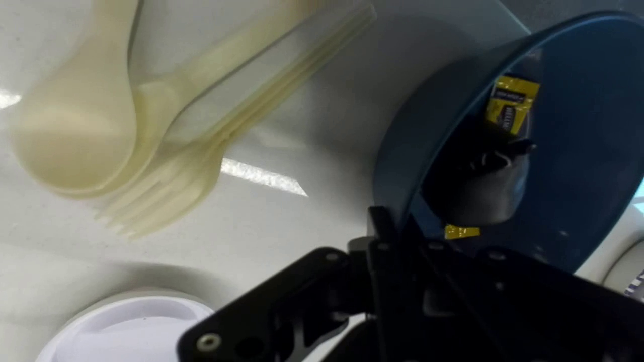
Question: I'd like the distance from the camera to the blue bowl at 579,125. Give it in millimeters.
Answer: It's roughly 187 millimeters from the lens.

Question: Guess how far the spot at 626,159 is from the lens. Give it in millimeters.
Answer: About 182 millimeters.

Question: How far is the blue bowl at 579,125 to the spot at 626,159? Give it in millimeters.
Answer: It comes to 27 millimeters.

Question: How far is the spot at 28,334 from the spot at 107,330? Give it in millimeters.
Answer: Just about 33 millimeters.

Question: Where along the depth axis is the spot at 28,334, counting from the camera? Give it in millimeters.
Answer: Looks like 178 millimeters.

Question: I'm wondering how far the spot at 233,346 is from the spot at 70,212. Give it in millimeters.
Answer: ~120 millimeters

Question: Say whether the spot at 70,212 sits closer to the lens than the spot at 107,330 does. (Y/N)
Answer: Y

